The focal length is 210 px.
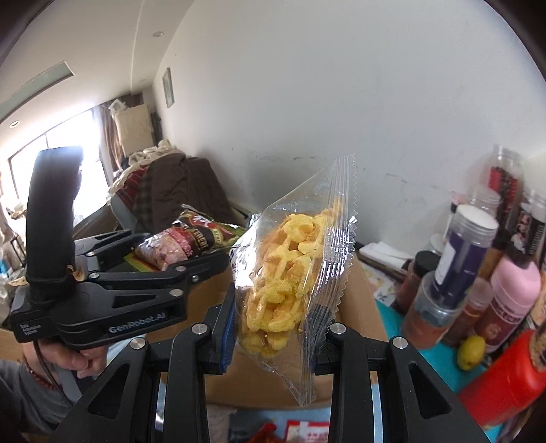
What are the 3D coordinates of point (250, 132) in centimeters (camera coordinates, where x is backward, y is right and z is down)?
(-75.0, -7.3, -39.0)

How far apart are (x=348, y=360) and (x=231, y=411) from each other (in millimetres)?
211

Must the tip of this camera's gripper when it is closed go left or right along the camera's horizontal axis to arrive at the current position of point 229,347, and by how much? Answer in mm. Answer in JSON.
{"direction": "left", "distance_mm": 18}

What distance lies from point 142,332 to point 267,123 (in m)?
0.711

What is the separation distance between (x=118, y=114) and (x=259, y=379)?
3140mm

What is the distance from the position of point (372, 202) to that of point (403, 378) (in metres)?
0.475

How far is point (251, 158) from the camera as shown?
0.827 m

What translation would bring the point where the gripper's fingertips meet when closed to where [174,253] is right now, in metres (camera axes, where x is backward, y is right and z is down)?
(-0.010, -0.069, -0.021)

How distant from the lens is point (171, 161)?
2.448 feet

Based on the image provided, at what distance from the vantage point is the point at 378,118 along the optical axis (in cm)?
35.0

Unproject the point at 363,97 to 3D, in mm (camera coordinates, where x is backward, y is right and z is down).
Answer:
(-352, 203, -291)

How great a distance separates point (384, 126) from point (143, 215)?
0.776 m

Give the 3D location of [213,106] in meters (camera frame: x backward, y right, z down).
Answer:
(-0.913, -0.288, -0.649)

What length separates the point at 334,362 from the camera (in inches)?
2.49

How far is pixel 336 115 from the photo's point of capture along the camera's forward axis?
0.434 m

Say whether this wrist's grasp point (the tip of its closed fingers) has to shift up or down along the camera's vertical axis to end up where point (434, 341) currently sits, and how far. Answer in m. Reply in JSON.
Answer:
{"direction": "down", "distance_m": 0.126}

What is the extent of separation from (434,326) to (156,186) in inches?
34.00

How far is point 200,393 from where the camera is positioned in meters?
0.048

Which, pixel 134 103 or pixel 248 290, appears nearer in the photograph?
pixel 248 290

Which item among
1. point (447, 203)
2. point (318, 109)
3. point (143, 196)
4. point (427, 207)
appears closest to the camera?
point (447, 203)

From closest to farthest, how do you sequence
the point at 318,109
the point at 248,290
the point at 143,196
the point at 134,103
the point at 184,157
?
the point at 248,290 → the point at 318,109 → the point at 143,196 → the point at 184,157 → the point at 134,103

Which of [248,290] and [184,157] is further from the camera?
[184,157]

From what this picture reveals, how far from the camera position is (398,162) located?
1.178 ft

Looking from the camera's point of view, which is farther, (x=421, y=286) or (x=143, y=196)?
(x=143, y=196)

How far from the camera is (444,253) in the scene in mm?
181

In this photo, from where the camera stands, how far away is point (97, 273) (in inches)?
3.88

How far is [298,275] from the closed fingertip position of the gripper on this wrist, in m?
0.048
